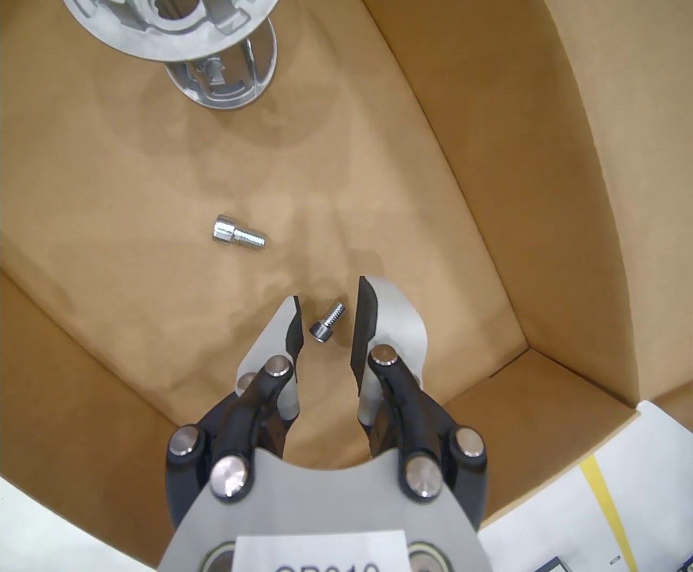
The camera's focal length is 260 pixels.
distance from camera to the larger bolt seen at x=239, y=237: 12.0 centimeters
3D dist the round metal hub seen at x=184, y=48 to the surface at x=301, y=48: 6.9 centimeters
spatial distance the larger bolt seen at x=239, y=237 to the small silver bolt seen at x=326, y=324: 6.1 centimeters
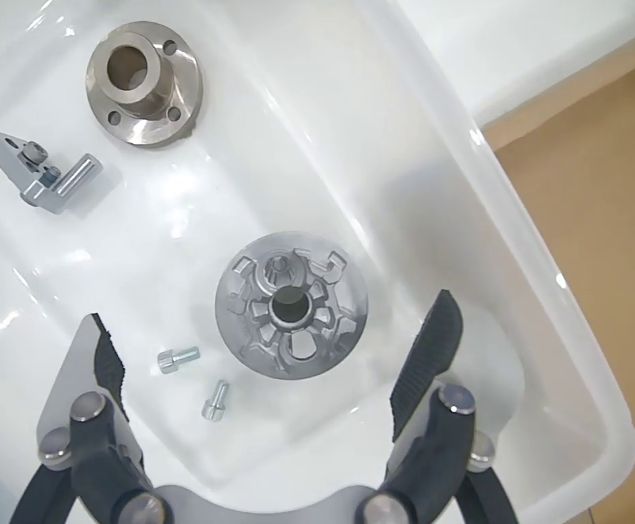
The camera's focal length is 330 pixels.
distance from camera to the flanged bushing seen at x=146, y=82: 14.1 centimeters
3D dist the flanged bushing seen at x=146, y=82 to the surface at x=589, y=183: 22.8 centimeters
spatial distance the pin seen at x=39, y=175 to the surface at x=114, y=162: 3.5 centimeters
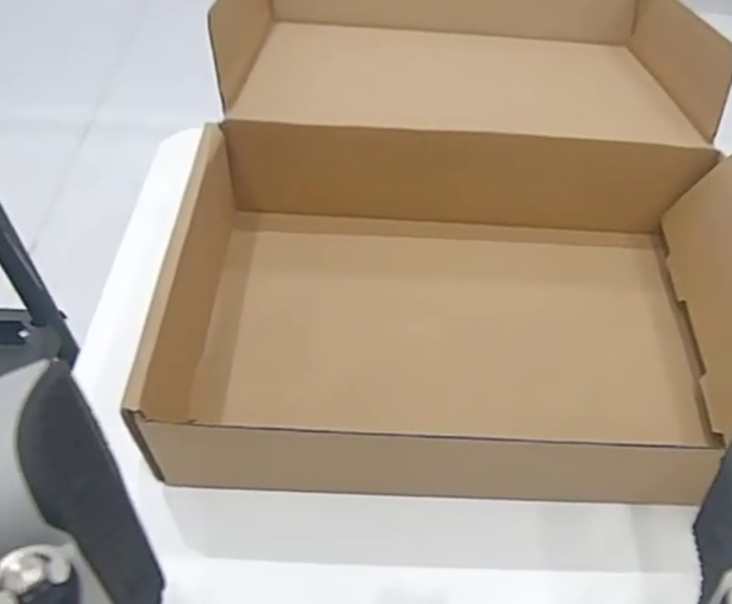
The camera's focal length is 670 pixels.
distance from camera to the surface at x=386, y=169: 42.2 centimeters
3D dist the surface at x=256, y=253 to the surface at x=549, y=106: 22.1 centimeters
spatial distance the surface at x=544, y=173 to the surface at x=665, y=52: 17.0 centimeters
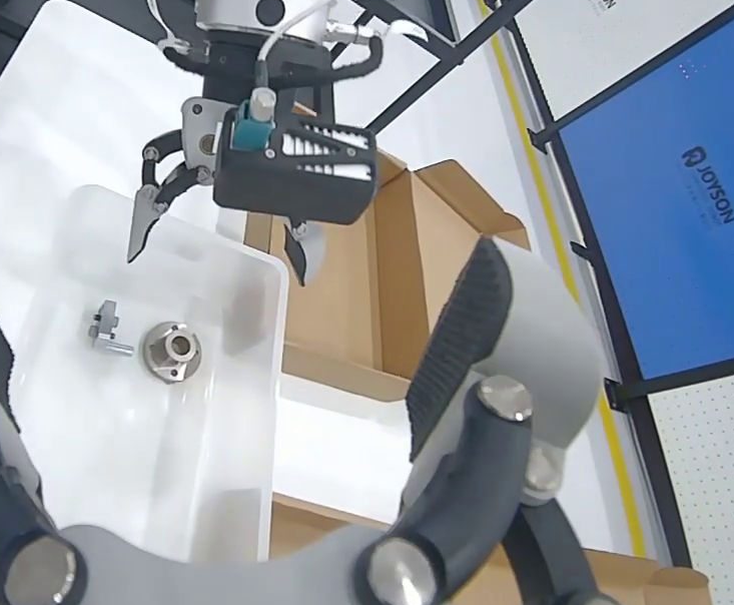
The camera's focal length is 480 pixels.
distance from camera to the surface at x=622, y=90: 209.0 centimeters
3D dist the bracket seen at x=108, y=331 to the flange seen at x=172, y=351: 5.6 centimeters
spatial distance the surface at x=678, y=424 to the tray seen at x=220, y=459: 179.8 centimeters
